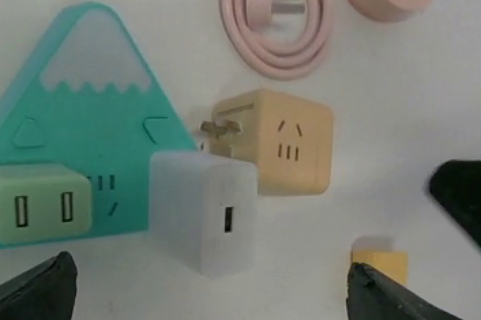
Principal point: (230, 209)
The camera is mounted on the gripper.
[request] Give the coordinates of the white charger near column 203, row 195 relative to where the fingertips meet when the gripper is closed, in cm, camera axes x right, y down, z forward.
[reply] (-0.6, -2.4, 9.3)
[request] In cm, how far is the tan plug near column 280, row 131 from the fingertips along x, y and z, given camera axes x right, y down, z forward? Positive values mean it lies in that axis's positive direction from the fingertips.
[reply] (3.4, -6.2, 15.6)
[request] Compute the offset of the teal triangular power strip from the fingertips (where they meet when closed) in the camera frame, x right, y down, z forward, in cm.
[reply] (-6.4, -6.7, 10.9)
